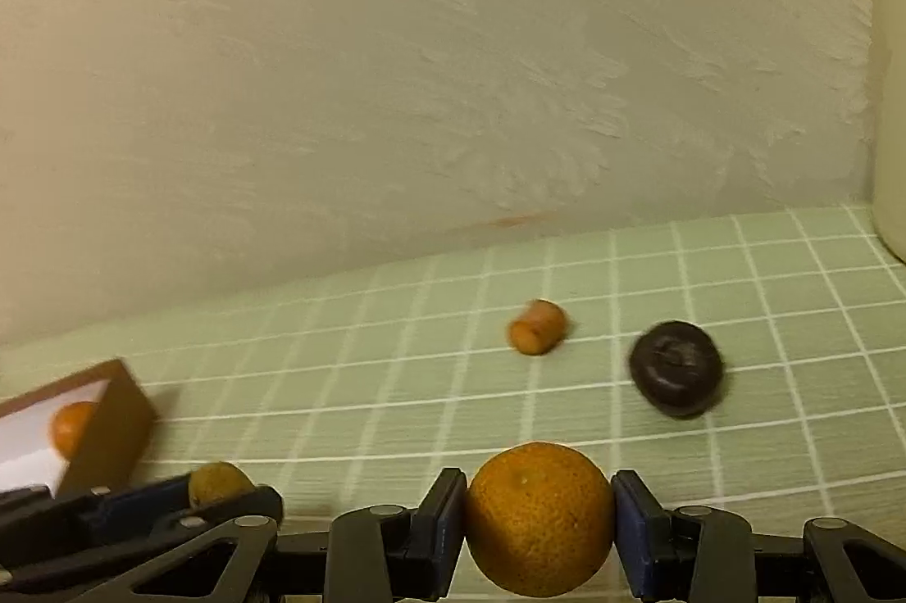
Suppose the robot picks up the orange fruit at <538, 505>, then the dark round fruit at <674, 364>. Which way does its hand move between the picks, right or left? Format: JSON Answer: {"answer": "right"}
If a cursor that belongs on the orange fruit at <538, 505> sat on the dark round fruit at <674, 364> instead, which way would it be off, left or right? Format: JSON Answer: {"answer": "right"}
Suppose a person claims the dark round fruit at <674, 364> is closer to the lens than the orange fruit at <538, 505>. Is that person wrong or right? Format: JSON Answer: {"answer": "wrong"}
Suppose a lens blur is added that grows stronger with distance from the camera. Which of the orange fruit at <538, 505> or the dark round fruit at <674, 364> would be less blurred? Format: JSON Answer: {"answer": "the orange fruit"}
